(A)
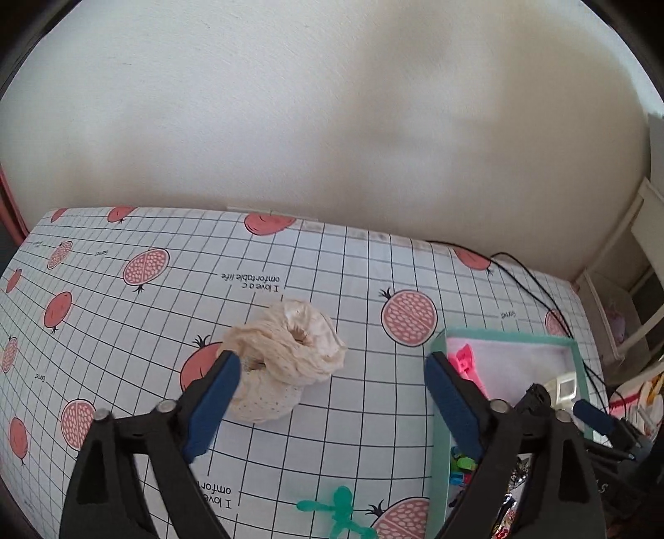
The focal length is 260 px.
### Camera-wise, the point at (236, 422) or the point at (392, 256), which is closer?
the point at (236, 422)

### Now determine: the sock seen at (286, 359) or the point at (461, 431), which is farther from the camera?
the sock seen at (286, 359)

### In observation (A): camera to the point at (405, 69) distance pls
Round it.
9 inches

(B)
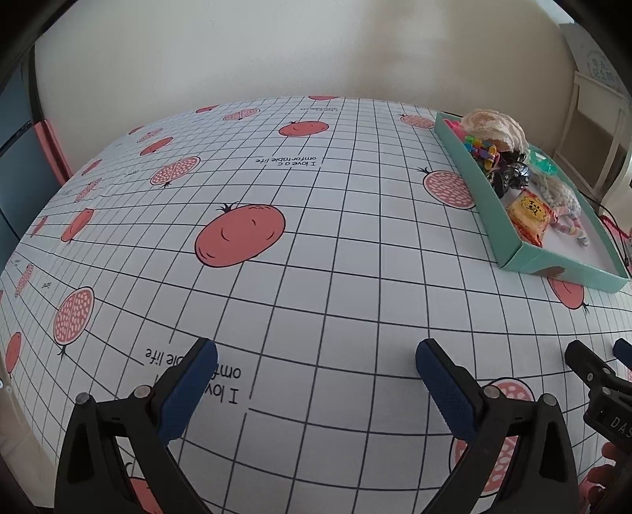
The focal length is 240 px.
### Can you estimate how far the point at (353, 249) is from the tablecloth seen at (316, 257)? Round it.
1 inch

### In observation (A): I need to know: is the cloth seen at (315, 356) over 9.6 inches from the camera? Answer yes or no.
no

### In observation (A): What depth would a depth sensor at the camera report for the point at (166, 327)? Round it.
8 inches

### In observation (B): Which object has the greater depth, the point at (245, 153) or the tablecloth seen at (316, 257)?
the point at (245, 153)

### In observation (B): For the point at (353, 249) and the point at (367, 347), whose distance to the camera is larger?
the point at (353, 249)

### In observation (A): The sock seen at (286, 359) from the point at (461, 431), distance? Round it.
5 inches

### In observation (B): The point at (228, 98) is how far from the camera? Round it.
18 inches

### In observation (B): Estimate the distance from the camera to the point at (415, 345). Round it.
4 inches

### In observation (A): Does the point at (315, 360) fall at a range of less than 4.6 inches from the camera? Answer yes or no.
no

